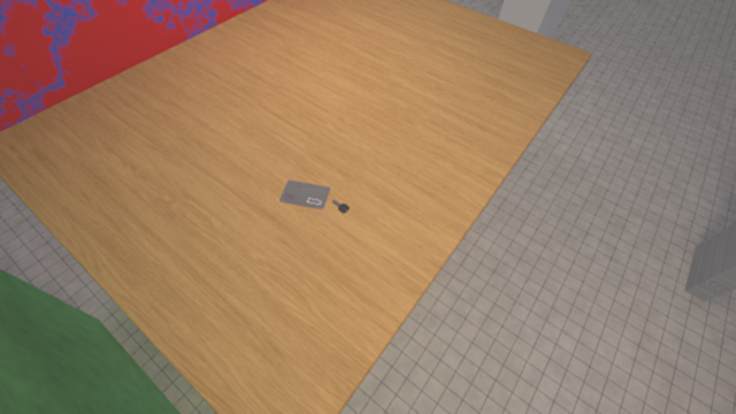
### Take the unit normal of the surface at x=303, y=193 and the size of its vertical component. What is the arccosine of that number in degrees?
0°

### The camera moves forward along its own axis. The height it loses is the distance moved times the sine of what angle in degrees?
55°

